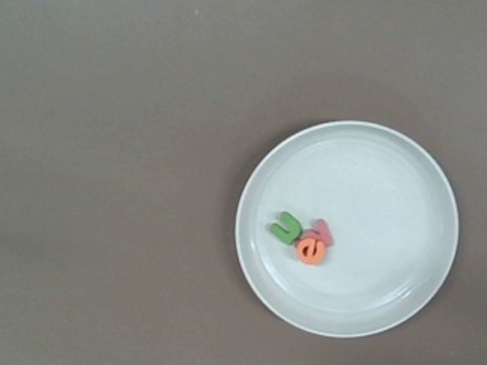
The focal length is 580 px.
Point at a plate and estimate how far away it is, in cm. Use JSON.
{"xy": [362, 177], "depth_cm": 52.2}
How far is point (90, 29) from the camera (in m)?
0.49
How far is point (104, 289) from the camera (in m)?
0.56
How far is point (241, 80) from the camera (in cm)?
50.1
